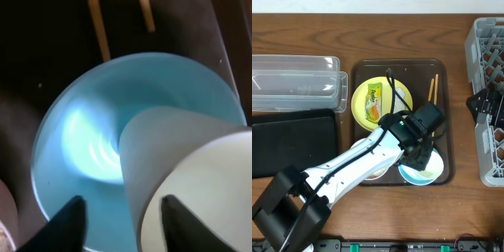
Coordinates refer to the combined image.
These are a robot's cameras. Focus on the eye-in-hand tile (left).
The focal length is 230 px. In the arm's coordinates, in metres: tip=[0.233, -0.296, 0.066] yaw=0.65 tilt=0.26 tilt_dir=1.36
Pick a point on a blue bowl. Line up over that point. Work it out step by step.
Blue bowl: at (78, 140)
Spot straight below the gripper: (102, 151)
Gap right in the picture ≈ -0.015 m
Gap up in the picture ≈ 0.009 m
Picture right, in the arm's axes = (cos(yaw), sin(yaw)) = (cos(0.65), sin(0.65)) = (0.796, 0.605)
Picture up, in the arm's axes = (-sin(yaw), cos(yaw)) = (-0.605, 0.796)
Move = gap right × picture right + gap up × picture up = -0.015 × (0.796, 0.605) + 0.009 × (-0.605, 0.796) = (-0.017, -0.002) m
Goal = tip + move = (0.233, -0.296) + (-0.017, -0.002) = (0.216, -0.298) m
Distance to move = √((-0.017)² + (-0.002)²) = 0.017 m
Lined up before moving (within 0.02 m)? 0.017 < 0.02, so yes
